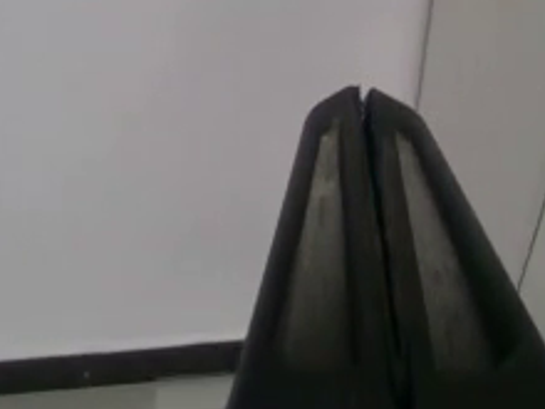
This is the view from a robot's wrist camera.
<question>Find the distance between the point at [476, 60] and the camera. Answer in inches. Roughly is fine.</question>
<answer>25</answer>
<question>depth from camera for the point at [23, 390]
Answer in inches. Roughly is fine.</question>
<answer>43</answer>
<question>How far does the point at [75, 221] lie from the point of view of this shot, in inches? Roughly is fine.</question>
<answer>36</answer>
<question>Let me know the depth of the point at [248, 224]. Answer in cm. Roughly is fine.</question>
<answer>94</answer>
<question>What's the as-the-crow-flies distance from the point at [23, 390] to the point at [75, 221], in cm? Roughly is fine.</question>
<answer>32</answer>
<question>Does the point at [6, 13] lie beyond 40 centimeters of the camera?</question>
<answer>Yes</answer>
